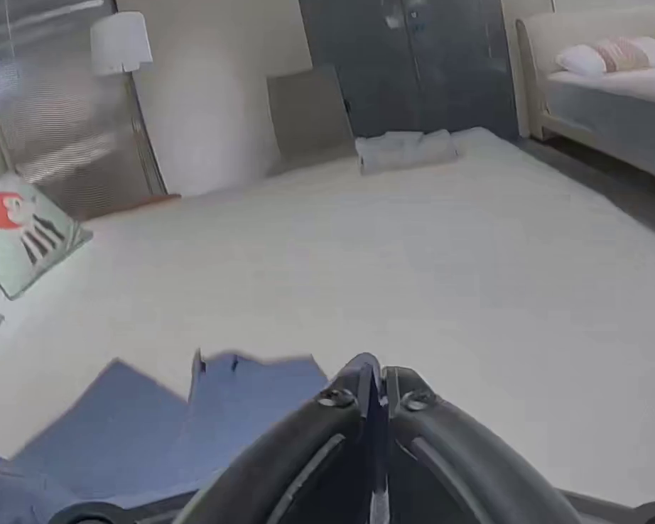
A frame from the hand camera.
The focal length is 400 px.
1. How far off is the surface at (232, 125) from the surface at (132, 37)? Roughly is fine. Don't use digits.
One hundred four centimetres.
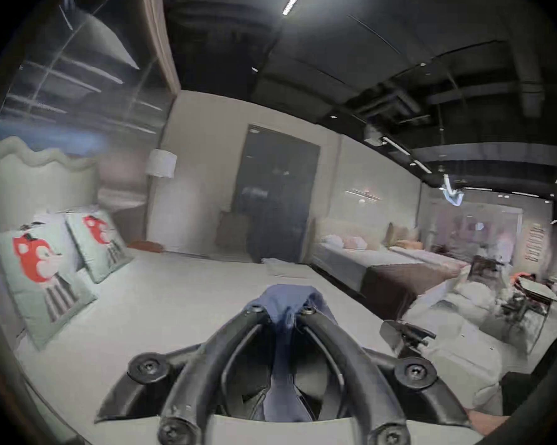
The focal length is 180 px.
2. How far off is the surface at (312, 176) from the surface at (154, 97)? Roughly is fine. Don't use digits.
Two hundred ninety-one centimetres.
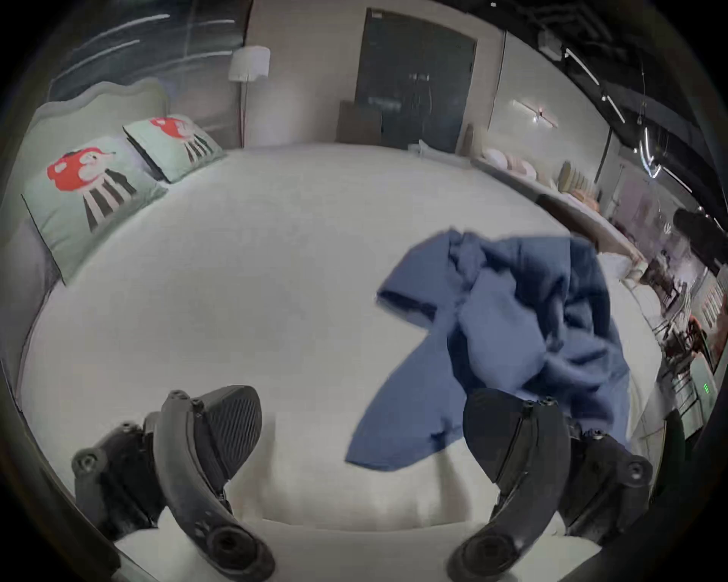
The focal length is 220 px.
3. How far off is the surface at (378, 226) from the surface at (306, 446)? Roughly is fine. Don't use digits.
Twenty-eight centimetres.
